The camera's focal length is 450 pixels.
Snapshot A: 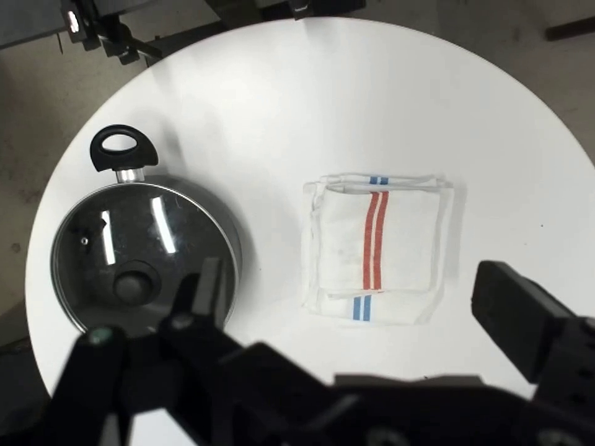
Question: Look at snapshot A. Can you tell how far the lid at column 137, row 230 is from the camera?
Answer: About 618 millimetres from the camera.

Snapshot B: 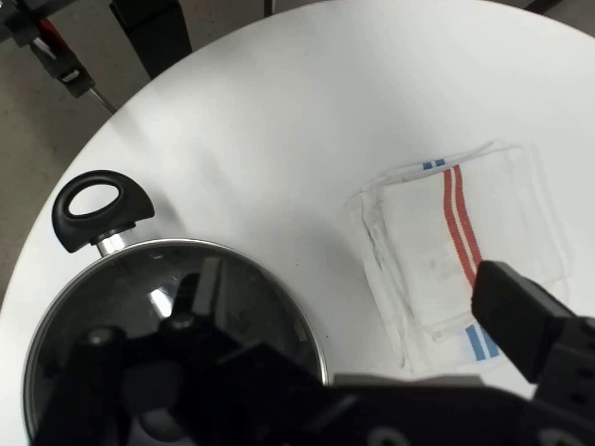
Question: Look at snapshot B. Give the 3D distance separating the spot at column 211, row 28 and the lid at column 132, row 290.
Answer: That's roughly 975 millimetres.

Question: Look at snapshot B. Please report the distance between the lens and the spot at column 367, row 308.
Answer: 496 millimetres.

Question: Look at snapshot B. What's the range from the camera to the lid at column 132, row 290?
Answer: It's 419 millimetres away.

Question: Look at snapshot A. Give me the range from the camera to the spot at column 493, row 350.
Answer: The camera is 716 millimetres from the spot at column 493, row 350.

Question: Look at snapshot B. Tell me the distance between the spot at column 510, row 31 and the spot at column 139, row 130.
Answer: The distance is about 421 millimetres.

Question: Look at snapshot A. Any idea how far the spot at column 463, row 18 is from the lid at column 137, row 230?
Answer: The distance is about 1118 millimetres.

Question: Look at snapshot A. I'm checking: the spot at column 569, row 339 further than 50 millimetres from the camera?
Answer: Yes

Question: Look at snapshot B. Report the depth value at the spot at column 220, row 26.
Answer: 1199 millimetres.

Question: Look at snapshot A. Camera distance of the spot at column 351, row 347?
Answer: About 718 millimetres.

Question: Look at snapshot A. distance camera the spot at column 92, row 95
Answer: About 1321 millimetres.

